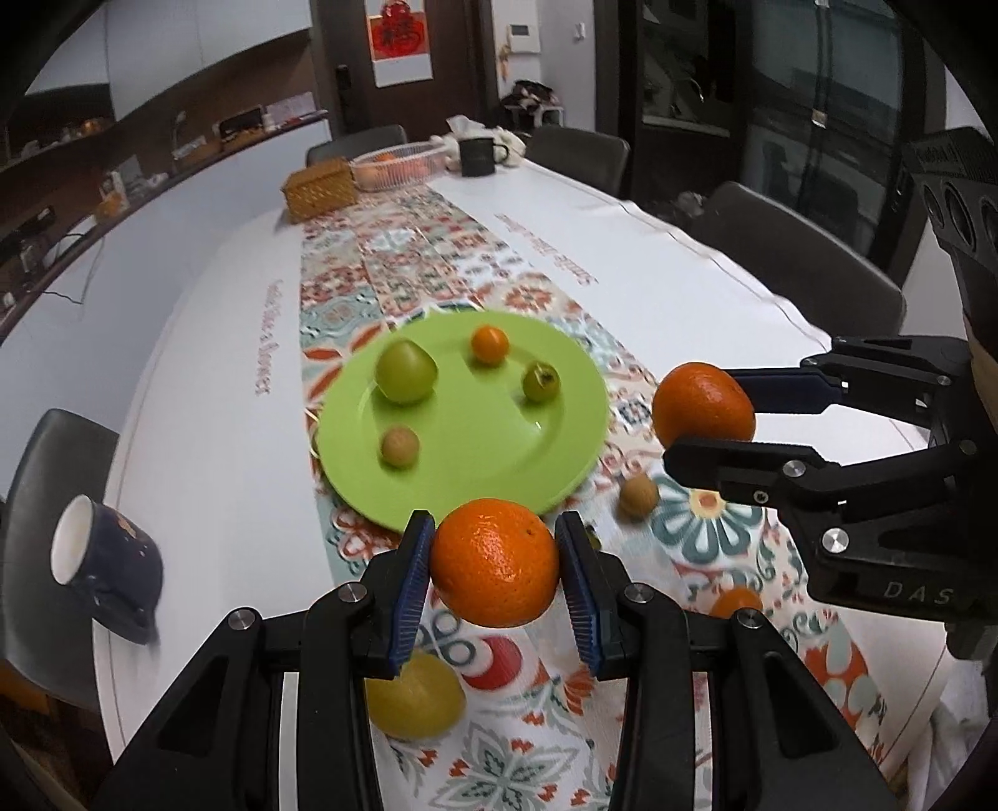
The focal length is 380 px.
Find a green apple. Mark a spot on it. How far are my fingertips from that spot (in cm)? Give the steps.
Where the fingertips would meet: at (494, 524), depth ≈ 13.1 cm
Green apple: at (406, 370), depth ≈ 27.2 cm
Ahead = object depth - fingertip depth = 27.2 - 13.1 = 14.1 cm
Right of the fingertips ≈ -6.3 cm
Down from the fingertips ≈ -7.4 cm
Distance = sqrt(ahead^2 + right^2 + down^2) = sqrt(14.1^2 + (-6.3)^2 + (-7.4)^2) = 17.1 cm
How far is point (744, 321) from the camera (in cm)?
36.2
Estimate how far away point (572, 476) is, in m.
0.233
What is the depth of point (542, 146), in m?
0.801
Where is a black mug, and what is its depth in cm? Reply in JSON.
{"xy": [479, 161], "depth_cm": 73.2}
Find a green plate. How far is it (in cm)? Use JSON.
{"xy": [486, 443], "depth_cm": 27.2}
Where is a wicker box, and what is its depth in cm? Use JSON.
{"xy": [317, 189], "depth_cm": 64.9}
